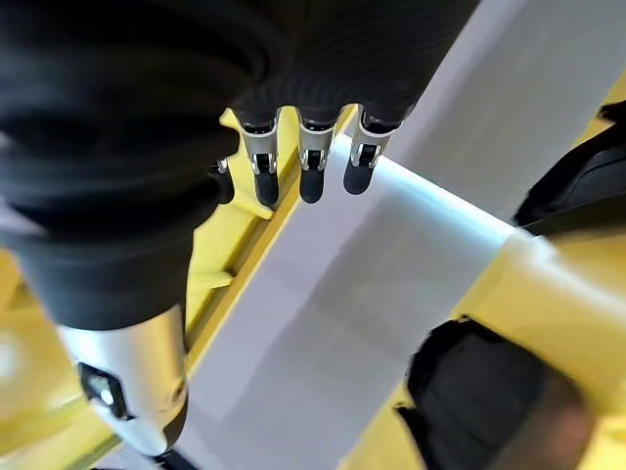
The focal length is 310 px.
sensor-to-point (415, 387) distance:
16.3 inches.
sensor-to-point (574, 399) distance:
7.7 inches.
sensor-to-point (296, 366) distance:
36.0 inches.
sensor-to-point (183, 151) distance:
2.2 inches.
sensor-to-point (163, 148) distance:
2.1 inches.
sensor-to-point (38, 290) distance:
2.3 inches.
